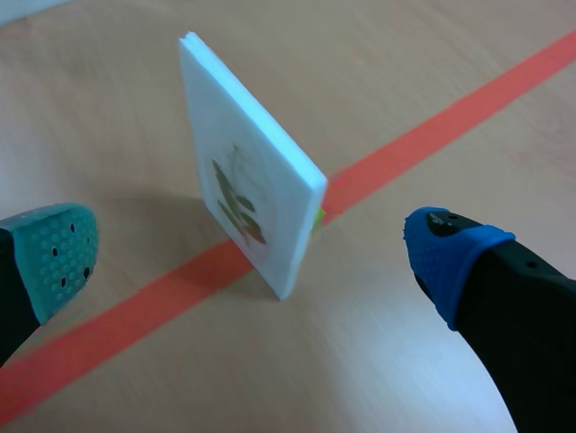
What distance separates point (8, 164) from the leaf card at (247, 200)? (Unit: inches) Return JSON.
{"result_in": 6.1}
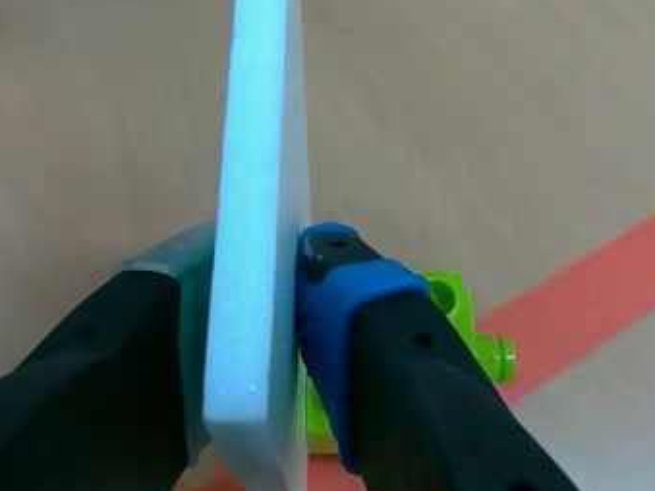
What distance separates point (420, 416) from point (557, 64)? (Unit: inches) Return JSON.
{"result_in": 7.1}
